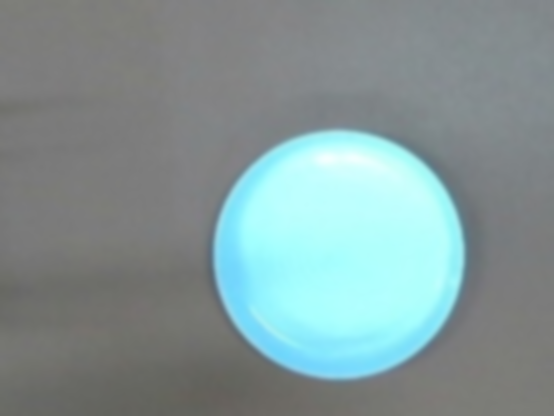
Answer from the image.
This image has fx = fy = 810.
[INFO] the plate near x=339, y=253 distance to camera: 609 millimetres
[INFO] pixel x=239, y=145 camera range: 613 millimetres
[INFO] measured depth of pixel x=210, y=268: 621 millimetres
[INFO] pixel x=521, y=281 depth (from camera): 602 millimetres
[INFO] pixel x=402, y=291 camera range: 605 millimetres
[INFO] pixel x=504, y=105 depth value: 595 millimetres
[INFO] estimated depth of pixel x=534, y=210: 598 millimetres
